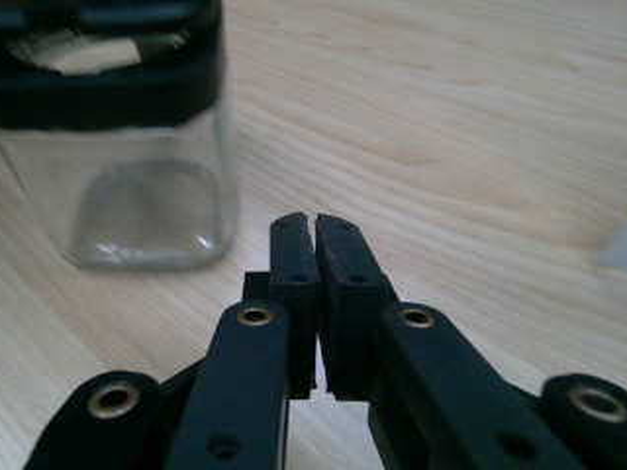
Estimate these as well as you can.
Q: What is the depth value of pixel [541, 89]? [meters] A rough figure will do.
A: 0.28 meters
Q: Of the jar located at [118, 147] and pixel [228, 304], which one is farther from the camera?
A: Pixel [228, 304]
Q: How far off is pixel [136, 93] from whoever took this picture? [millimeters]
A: 107 millimeters
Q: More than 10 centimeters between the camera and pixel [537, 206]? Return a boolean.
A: True
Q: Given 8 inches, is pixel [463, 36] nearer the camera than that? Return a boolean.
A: False
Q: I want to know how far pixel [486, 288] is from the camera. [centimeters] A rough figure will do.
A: 17 centimeters
